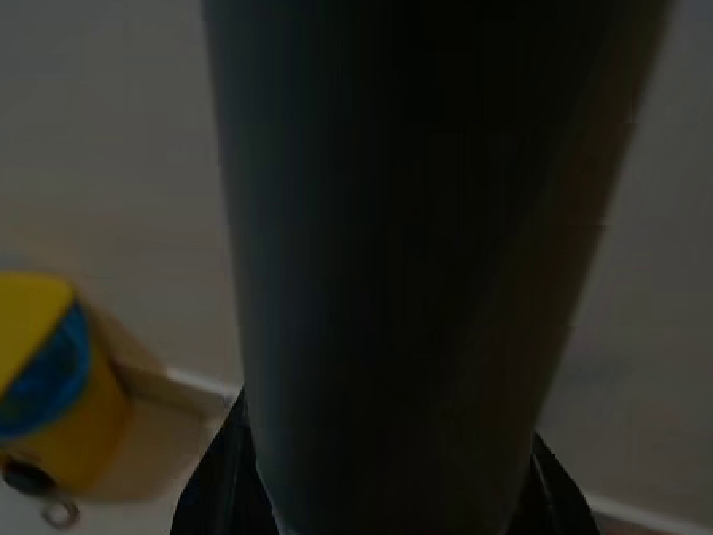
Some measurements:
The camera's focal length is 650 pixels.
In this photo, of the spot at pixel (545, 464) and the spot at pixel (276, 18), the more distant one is the spot at pixel (545, 464).
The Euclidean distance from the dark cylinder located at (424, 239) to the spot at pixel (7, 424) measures 34.9 inches.
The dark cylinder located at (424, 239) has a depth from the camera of 1.9 inches.
